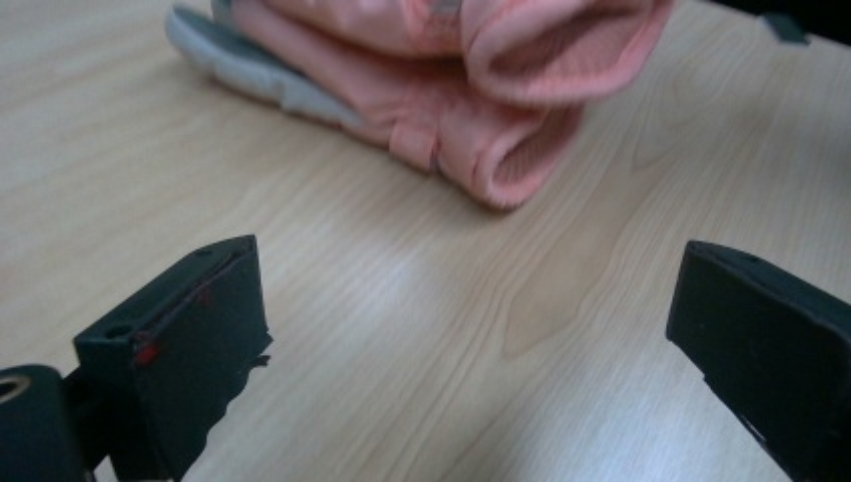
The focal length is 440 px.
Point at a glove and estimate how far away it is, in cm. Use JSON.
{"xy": [406, 105], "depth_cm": 18.7}
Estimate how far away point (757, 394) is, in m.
0.072
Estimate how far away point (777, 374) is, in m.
0.068
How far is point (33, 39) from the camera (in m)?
0.260
